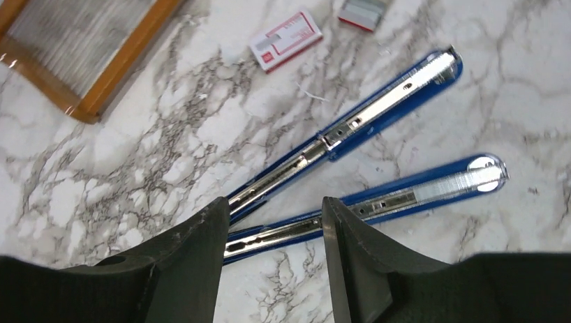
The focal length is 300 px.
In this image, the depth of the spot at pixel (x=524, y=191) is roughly 260 millimeters.
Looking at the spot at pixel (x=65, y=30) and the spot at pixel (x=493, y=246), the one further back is the spot at pixel (x=65, y=30).
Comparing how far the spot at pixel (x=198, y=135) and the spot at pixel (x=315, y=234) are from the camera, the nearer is the spot at pixel (x=315, y=234).
